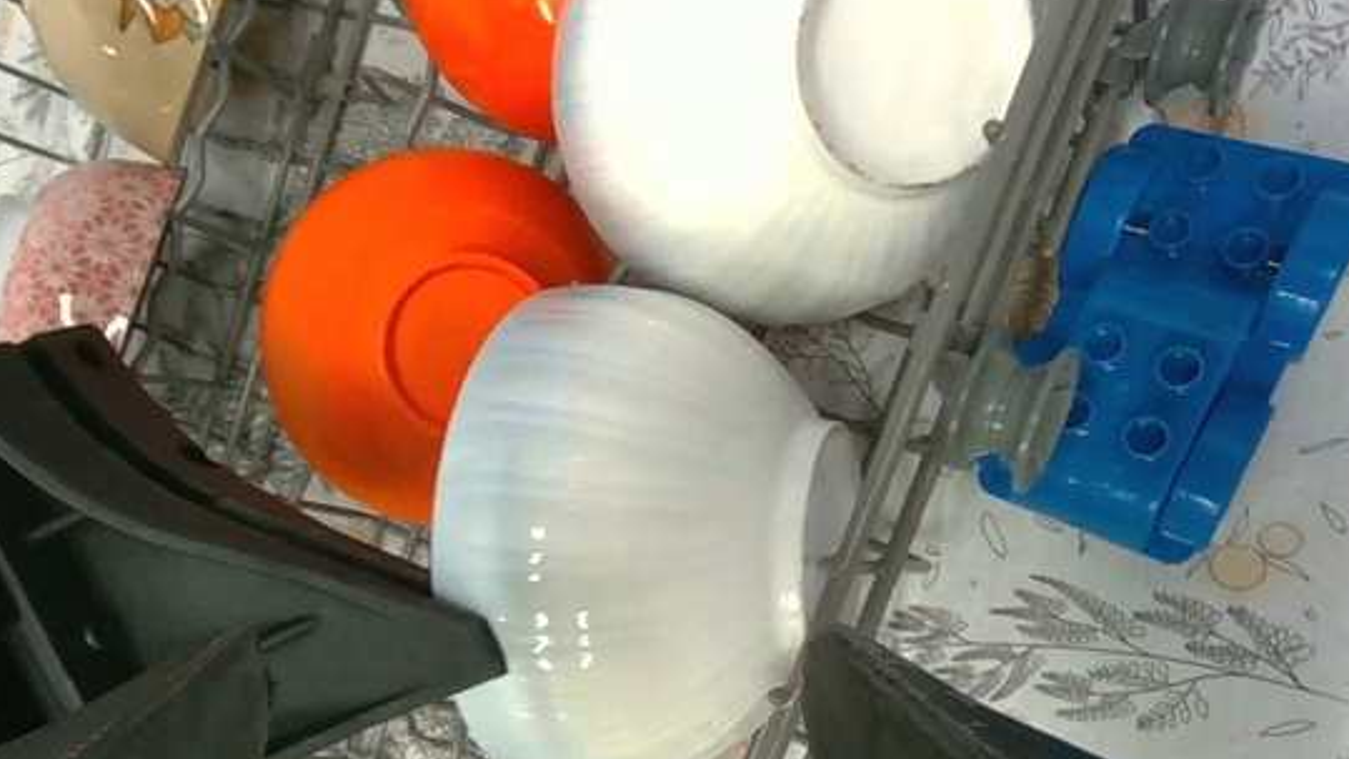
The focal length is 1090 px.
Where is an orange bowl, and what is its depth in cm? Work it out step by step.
Pixel: (444, 231)
Edges: (302, 452), (514, 164)
Size in pixels = √((514 - 302)² + (452 - 164)²) = 358 px
Actual size ≈ 10.0 cm
Distance = focal length × actual size / size in pixels = 1090 × 10.0 / 358 = 30.4 cm
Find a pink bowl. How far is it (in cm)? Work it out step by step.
Pixel: (88, 236)
Edges: (21, 234), (147, 276)
Size in pixels = √((147 - 21)² + (276 - 234)²) = 133 px
Actual size ≈ 4.7 cm
Distance = focal length × actual size / size in pixels = 1090 × 4.7 / 133 = 38.5 cm
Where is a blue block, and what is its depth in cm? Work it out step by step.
Pixel: (1217, 231)
Edges: (1095, 535), (1250, 147)
Size in pixels = √((1250 - 1095)² + (535 - 147)²) = 418 px
Actual size ≈ 8.7 cm
Distance = focal length × actual size / size in pixels = 1090 × 8.7 / 418 = 22.7 cm
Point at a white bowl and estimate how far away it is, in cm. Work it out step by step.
Pixel: (789, 36)
Edges: (556, 112), (1004, 112)
Size in pixels = 1004 - 556 = 448 px
Actual size ≈ 9.8 cm
Distance = focal length × actual size / size in pixels = 1090 × 9.8 / 448 = 23.8 cm
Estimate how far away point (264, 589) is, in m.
0.21
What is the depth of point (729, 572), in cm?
21.6
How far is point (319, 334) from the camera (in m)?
0.29
